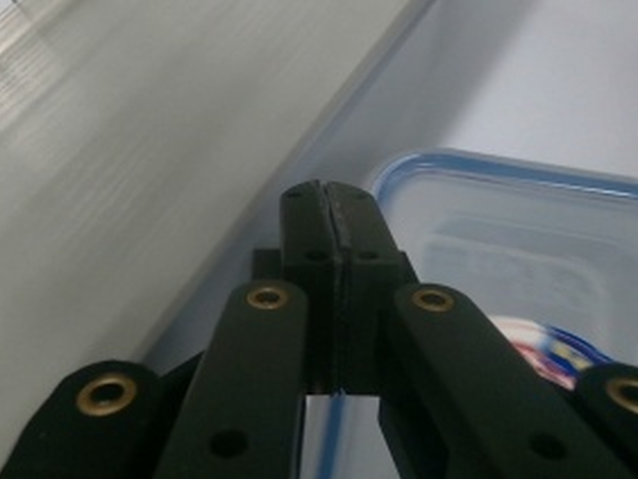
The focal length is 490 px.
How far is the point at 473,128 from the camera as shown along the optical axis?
8.05 inches

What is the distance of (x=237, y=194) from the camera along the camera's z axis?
0.182 meters

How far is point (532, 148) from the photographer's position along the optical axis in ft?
0.660

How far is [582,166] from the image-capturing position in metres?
0.198

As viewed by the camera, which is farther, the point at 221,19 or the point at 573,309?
the point at 221,19

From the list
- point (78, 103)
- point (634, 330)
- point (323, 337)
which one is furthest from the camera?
point (78, 103)

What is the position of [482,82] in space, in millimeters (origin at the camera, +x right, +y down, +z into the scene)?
(69, -67, 214)

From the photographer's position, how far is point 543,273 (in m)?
0.180

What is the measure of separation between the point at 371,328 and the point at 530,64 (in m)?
0.178

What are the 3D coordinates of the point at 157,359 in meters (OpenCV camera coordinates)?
(-0.056, 0.042, 0.167)

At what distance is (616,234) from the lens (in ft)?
0.611

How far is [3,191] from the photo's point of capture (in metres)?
0.185

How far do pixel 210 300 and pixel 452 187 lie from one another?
0.102 meters

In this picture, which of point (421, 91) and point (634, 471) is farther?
point (421, 91)

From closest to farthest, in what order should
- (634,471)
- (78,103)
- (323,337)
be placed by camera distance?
(634,471) → (323,337) → (78,103)

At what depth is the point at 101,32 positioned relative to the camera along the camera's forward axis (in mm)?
215

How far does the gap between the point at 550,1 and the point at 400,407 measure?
0.744 feet

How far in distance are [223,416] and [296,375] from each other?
1.1 cm

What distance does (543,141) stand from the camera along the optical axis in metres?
0.202

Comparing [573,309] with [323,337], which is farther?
[573,309]

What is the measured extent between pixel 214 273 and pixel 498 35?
16.4cm

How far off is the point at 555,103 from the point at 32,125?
0.713 ft

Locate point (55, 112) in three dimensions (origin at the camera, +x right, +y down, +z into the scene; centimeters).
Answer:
(-11.1, -5.3, 19.9)
